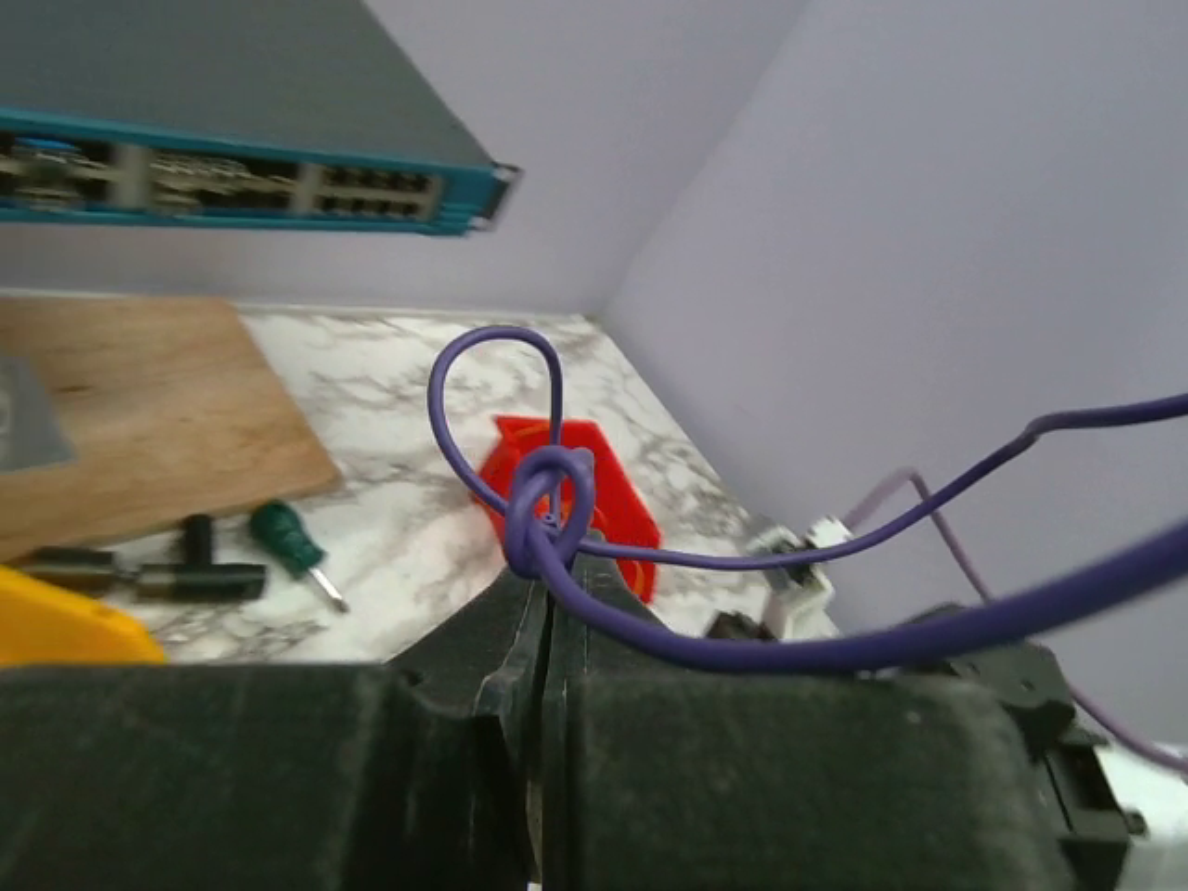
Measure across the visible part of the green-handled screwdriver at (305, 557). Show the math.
Real span ≈ 8.4 cm
Edges: (257, 509), (340, 592)
Apparent span = √((340 − 257)² + (592 − 509)²) = 117 px
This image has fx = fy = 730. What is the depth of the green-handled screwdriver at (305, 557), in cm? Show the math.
Depth = focal length × real span / apparent span = 730 × 8.4 / 117 = 52.4 cm
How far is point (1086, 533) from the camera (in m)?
0.689
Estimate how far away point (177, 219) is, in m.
0.283
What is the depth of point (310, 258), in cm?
69.7
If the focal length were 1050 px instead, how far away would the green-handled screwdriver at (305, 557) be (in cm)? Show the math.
Depth = focal length × real span / apparent span = 1050 × 8.4 / 117 = 75.4 cm
